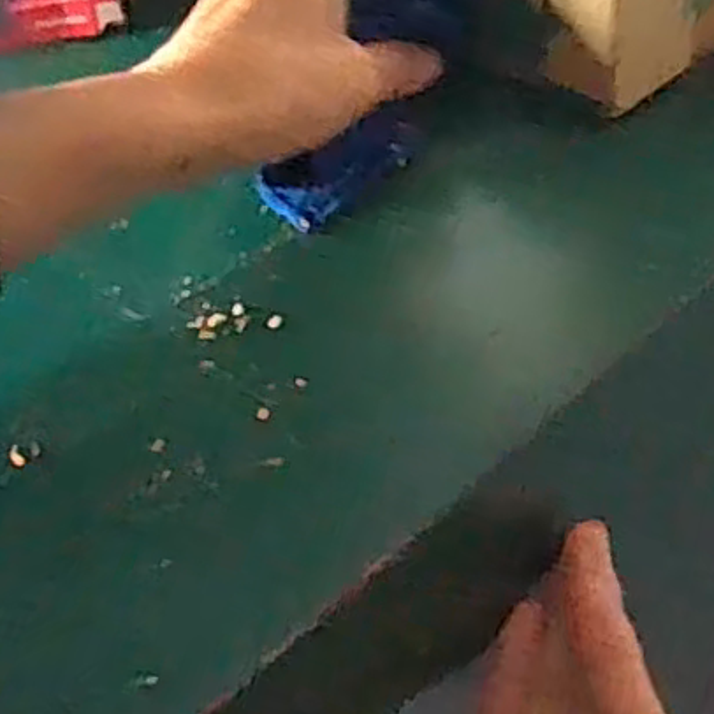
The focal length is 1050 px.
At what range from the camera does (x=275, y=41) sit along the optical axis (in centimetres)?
31.3

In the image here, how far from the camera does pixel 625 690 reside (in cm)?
28.7

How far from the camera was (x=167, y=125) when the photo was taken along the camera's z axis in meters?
0.289

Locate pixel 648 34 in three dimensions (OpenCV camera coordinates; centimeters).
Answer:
(10.0, -11.1, 34.4)

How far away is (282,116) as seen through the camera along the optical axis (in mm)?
314

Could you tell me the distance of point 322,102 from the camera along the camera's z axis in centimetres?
32.2

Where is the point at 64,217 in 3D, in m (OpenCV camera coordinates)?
(-0.078, -0.038, 0.284)

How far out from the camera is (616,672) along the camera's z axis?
0.289 meters

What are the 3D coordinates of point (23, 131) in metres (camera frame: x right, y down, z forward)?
(-0.084, -0.057, 0.267)

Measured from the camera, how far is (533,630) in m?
0.326

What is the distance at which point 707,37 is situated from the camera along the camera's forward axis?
372mm

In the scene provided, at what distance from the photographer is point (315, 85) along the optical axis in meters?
0.318

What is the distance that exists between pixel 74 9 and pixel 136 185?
0.191 metres
